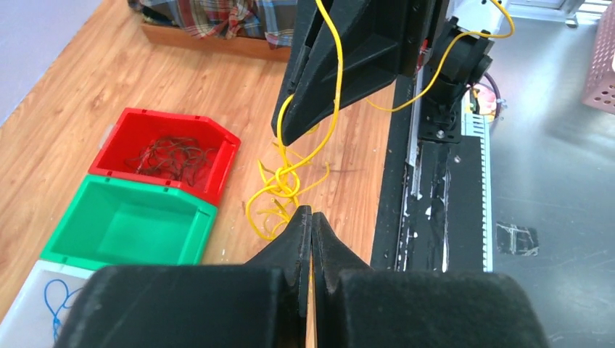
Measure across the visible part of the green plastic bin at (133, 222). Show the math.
Real size ≈ 18.4 cm
Opposite edges: (63, 217), (206, 241)
Apparent size = √((206 − 63)² + (241 − 217)²) = 145 px
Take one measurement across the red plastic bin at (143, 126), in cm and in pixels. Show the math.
Real size ≈ 18.3 cm
Opposite edges: (109, 135), (230, 166)
Apparent size = √((230 − 109)² + (166 − 135)²) = 125 px
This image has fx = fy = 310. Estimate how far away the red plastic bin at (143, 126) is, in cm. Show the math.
Distance from the camera = focal length × real size ÷ apparent size = 310 × 18.3 ÷ 125 = 45.4 cm
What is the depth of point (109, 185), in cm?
43.1
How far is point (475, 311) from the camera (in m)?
0.032
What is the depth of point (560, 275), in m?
0.426
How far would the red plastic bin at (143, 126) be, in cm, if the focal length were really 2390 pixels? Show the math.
Distance from the camera = focal length × real size ÷ apparent size = 2390 × 18.3 ÷ 125 = 349.9 cm
